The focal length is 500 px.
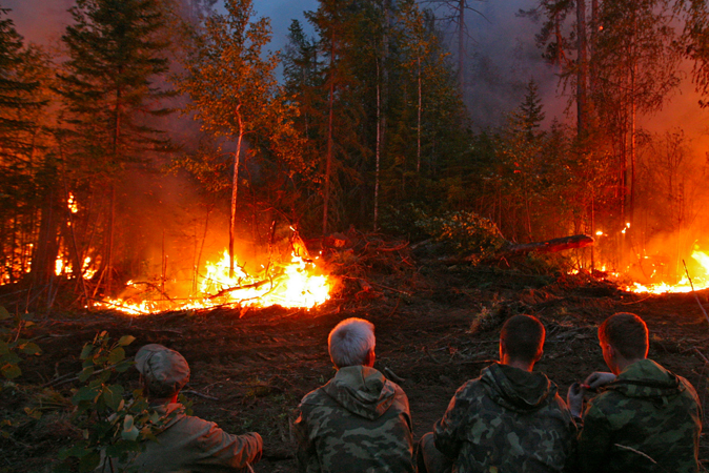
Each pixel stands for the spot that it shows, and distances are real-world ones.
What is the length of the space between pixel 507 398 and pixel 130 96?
15.8m

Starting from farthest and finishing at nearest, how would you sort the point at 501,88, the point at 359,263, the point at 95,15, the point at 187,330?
the point at 501,88 → the point at 95,15 → the point at 359,263 → the point at 187,330

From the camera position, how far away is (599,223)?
55.7 feet

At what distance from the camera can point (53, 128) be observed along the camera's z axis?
48.9 ft

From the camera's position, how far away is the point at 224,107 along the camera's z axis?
14.6 m

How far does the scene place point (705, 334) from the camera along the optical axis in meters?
6.73

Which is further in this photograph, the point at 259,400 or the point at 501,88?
the point at 501,88

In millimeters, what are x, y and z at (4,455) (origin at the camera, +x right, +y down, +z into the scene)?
(-3144, 1991, 4960)

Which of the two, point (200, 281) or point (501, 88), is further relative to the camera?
point (501, 88)

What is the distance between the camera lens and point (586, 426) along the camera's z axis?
7.90 feet

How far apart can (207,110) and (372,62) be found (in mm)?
8608

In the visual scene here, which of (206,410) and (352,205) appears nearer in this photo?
(206,410)

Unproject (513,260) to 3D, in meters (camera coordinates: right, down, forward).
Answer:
(4.17, 0.61, 12.53)

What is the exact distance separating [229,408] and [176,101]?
21.2m

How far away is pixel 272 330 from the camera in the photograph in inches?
363

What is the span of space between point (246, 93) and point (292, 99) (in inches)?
137

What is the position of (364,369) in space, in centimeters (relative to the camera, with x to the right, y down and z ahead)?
(7, 75, 284)

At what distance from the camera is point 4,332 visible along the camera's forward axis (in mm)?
2197

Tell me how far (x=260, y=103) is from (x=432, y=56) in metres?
10.1

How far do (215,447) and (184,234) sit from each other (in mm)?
18774

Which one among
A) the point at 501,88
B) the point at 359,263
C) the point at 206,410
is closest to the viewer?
the point at 206,410

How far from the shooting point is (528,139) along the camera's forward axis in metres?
16.6

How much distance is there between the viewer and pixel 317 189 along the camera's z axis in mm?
18248
